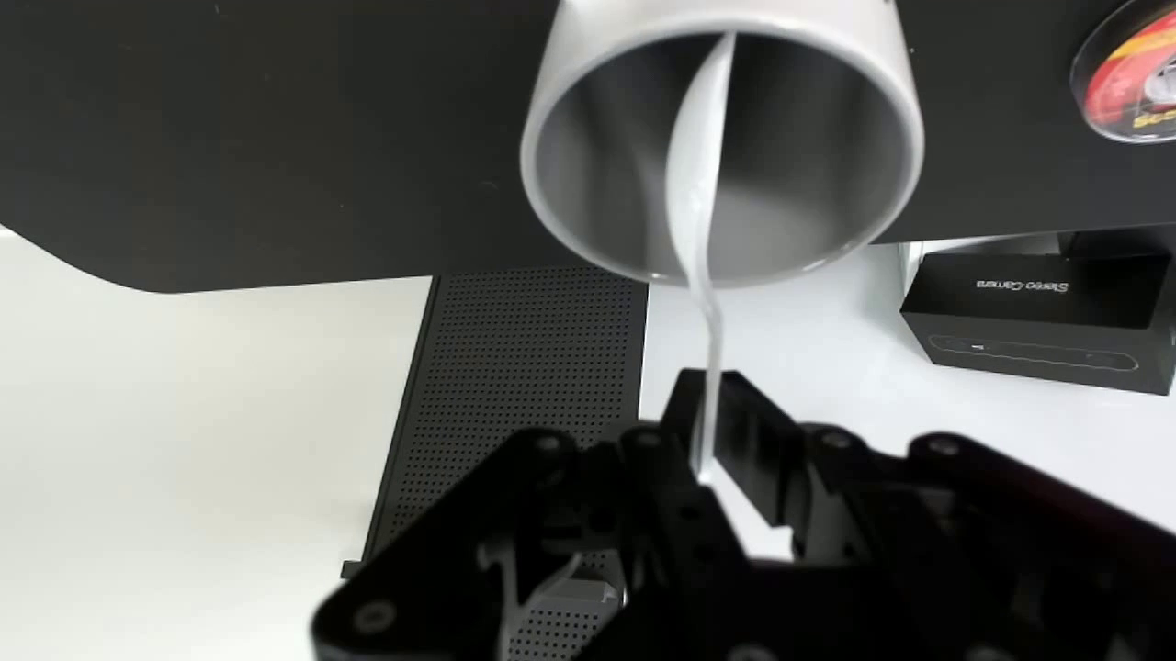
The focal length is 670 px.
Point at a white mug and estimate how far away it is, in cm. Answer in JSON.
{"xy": [822, 136], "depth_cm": 17.2}
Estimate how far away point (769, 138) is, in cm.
18.8
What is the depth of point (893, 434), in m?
0.720
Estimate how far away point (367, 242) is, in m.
0.412
